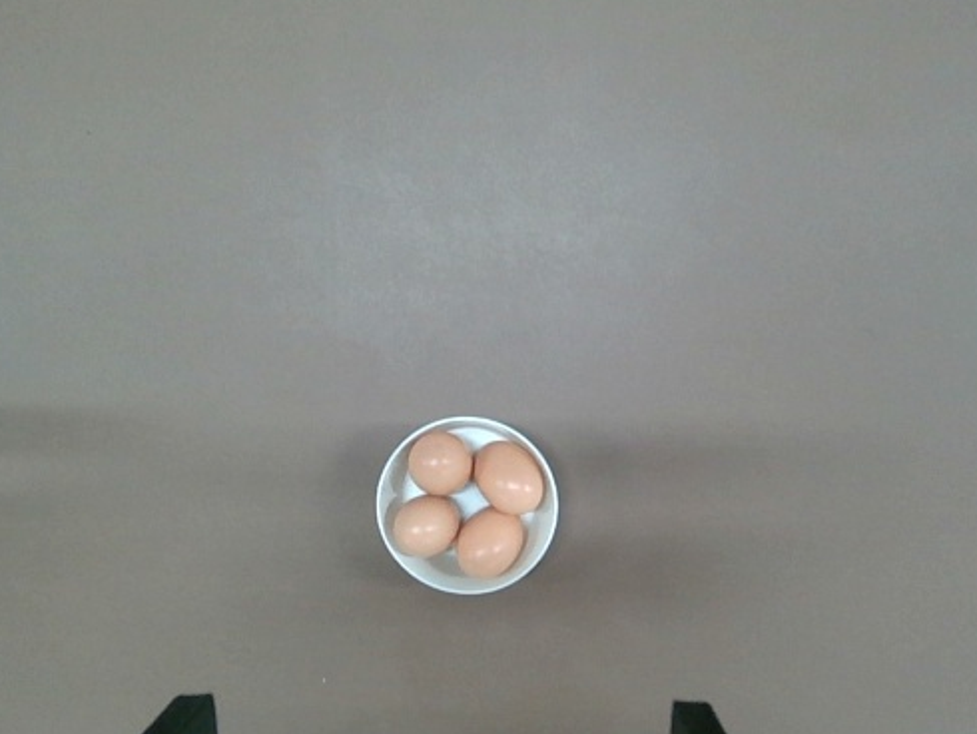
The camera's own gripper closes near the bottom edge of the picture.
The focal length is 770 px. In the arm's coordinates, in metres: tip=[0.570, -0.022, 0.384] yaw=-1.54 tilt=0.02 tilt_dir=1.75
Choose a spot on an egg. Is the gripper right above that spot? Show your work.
Egg: at (507, 473)
Where the gripper would land: (489, 464)
Gap right in the image ≈ 0.012 m
Gap up in the image ≈ -0.005 m
Image right, in the arm's axes = (cos(yaw), sin(yaw)) = (cos(-1.54), sin(-1.54)) = (0.031, -1.000)
Image up, in the arm's axes = (-sin(yaw), cos(yaw)) = (1.000, 0.031)
Move = gap right * image right + gap up * image up = 0.012 * (0.031, -1.000) + (-0.005) * (1.000, 0.031) = (-0.005, -0.012) m
Target = tip + move = (0.570, -0.022) + (-0.005, -0.012) = (0.565, -0.034) m
Distance to move = sqrt((-0.005)^2 + (-0.012)^2) = 0.013 m
Lined up (within 0.02 m)? 0.013 < 0.02, so yes
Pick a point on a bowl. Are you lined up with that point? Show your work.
Bowl: at (441, 573)
Where the gripper would land: (489, 464)
Gap right in the image ≈ -0.033 m
Gap up in the image ≈ -0.075 m
Image right, in the arm's axes = (cos(yaw), sin(yaw)) = (cos(-1.54), sin(-1.54)) = (0.031, -1.000)
Image up, in the arm's axes = (-sin(yaw), cos(yaw)) = (1.000, 0.031)
Move = gap right * image right + gap up * image up = -0.033 * (0.031, -1.000) + (-0.075) * (1.000, 0.031) = (-0.076, 0.031) m
Target = tip + move = (0.570, -0.022) + (-0.076, 0.031) = (0.494, 0.009) m
Distance to move = sqrt((-0.076)^2 + 0.031^2) = 0.082 m
Lined up (within 0.02 m)? 0.082 >= 0.02, so no
